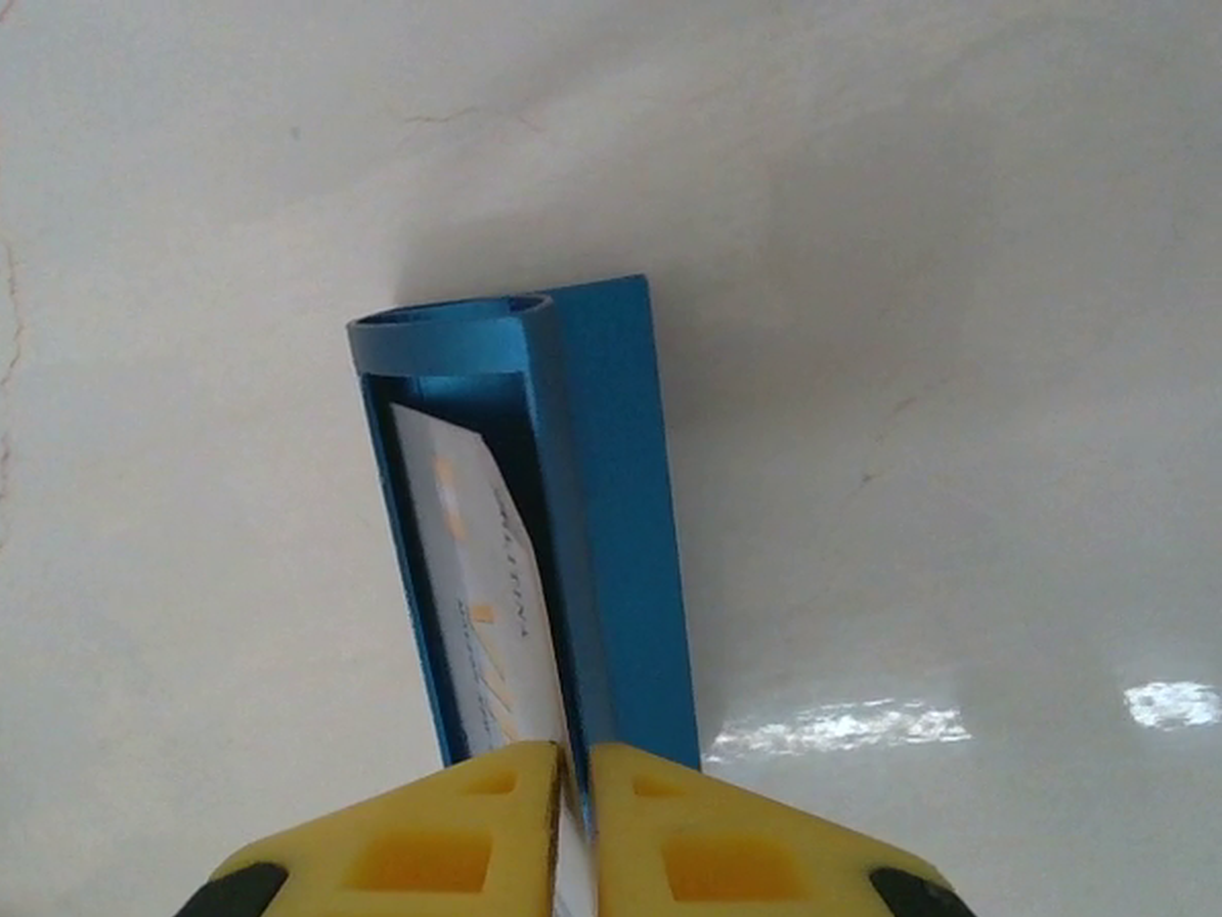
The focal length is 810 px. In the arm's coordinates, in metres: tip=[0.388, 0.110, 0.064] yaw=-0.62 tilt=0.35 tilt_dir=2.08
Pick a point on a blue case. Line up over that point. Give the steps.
Blue case: at (551, 373)
Going straight down, the gripper lands at: (622, 683)
Offset right in the picture: about -0.006 m
Offset up in the picture: about 0.045 m
Picture right, in the arm's axes = (cos(yaw), sin(yaw)) = (cos(-0.62), sin(-0.62)) = (0.814, -0.581)
Picture up, in the arm's axes = (-sin(yaw), cos(yaw)) = (0.581, 0.814)
Move = offset right * picture right + offset up * picture up = -0.006 * (0.814, -0.581) + 0.045 * (0.581, 0.814) = (0.021, 0.040) m
Goal = tip + move = (0.388, 0.110) + (0.021, 0.040) = (0.409, 0.150) m
Distance to move = sqrt(0.021^2 + 0.040^2) = 0.045 m
Lined up before moving (within 0.02 m)? 0.045 >= 0.02, so no
